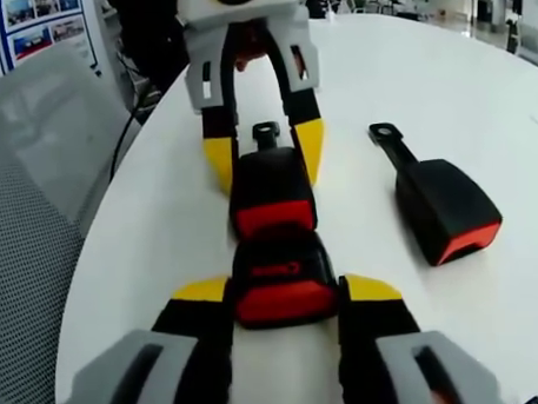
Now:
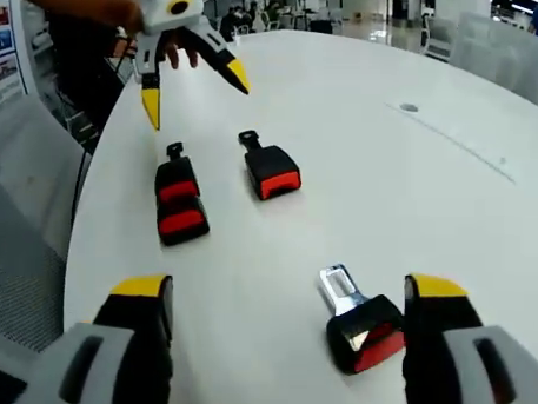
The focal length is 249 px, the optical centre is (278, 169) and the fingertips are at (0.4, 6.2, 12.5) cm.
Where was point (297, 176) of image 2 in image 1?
[495, 229]
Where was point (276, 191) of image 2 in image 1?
[457, 253]
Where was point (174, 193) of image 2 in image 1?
[274, 219]
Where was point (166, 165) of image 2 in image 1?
[252, 158]
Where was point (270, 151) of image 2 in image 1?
[439, 171]
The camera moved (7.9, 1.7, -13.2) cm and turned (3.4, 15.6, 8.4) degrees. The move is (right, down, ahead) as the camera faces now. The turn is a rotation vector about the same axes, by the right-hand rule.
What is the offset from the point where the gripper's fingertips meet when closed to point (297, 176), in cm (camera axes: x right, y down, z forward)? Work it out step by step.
In image 1: (495, 229)
Lens distortion: too large to triangulate
Depth ≈ 26.1 cm
Right of the camera = (x − centre x) × depth / focal length = (297 − 278) × 26.1 / 249 = 2.0 cm
Down from the camera = (y − centre y) × depth / focal length = (176 − 169) × 26.1 / 249 = 0.7 cm
Offset = (right, down, depth) − fingertips = (2.0, 0.7, 26.1) − (0.4, 6.2, 12.5) = (1.6, -5.5, 13.6) cm
Is that point where the fingertips would close? no
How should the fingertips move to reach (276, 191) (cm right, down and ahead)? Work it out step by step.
In image 1: (457, 253)
Lens distortion: too large to triangulate
Depth ≈ 26.4 cm
Right of the camera = (x − centre x) × depth / focal length = (276 − 278) × 26.4 / 249 = -0.2 cm
Down from the camera = (y − centre y) × depth / focal length = (191 − 169) × 26.4 / 249 = 2.3 cm
Offset = (right, down, depth) − fingertips = (-0.2, 2.3, 26.4) − (0.4, 6.2, 12.5) = (-0.6, -3.9, 13.9) cm
Is that point where the fingertips would close? no
